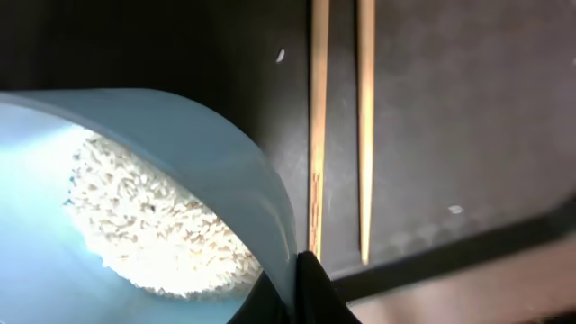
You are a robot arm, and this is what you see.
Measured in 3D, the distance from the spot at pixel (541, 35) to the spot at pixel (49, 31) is 21.6 centimetres.
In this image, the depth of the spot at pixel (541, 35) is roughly 13.3 centimetres.
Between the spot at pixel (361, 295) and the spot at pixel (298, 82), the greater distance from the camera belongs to the spot at pixel (361, 295).
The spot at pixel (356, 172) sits 15.8 centimetres from the camera.
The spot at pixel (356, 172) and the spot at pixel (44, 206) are 14.1 centimetres apart.
